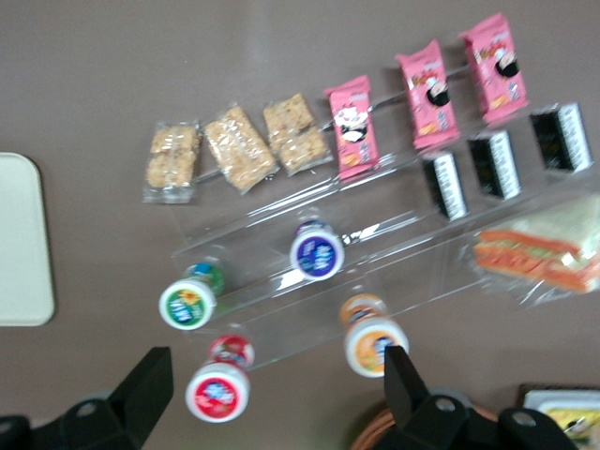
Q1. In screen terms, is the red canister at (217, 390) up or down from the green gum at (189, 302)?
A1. Down.

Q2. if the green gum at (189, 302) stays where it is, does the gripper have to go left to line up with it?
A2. Yes.

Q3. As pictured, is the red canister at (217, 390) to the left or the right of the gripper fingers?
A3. Left.

